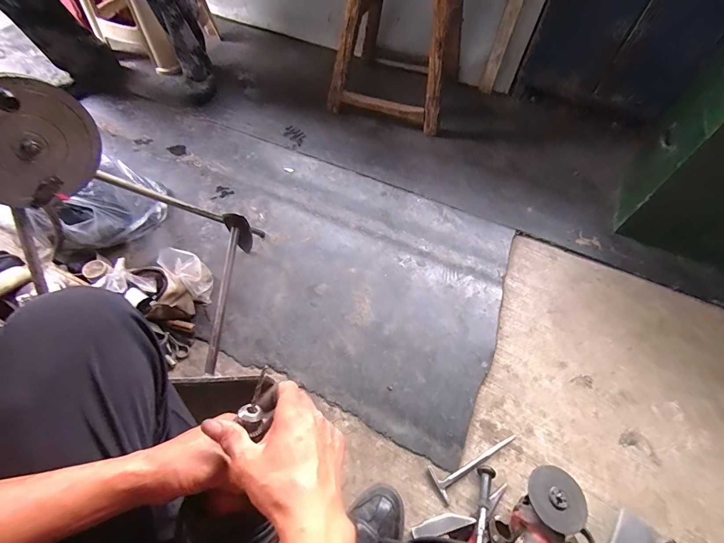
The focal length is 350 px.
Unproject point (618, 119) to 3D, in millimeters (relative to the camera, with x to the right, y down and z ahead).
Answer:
(761, -452, 1051)

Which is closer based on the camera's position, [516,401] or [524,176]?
[516,401]

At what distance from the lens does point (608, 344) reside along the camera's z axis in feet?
2.538

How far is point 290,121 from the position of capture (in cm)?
108.0

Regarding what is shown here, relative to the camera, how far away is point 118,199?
2.407ft

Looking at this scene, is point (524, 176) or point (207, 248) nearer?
point (207, 248)

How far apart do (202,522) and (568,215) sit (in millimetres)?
993

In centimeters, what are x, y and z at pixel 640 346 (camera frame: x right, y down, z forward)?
(60.0, 16.3, 76.5)

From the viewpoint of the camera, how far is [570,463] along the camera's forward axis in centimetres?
66.9

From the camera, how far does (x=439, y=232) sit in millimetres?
902

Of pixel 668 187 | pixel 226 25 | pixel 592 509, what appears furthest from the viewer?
pixel 226 25

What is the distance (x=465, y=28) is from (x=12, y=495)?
1270 mm

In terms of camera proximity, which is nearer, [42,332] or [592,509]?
[42,332]

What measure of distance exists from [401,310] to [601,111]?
885mm

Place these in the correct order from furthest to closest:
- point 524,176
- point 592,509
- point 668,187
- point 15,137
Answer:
point 524,176 → point 668,187 → point 592,509 → point 15,137

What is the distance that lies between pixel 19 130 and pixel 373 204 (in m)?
0.676

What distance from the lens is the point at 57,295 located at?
36.9 centimetres

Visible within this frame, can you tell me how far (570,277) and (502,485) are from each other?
49.8 cm

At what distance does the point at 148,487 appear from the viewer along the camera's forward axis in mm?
310

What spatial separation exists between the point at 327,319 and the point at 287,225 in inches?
10.89

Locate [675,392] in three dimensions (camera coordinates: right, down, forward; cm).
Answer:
(64.0, 24.7, 72.5)

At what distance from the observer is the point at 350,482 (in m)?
0.633

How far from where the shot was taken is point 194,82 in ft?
3.645
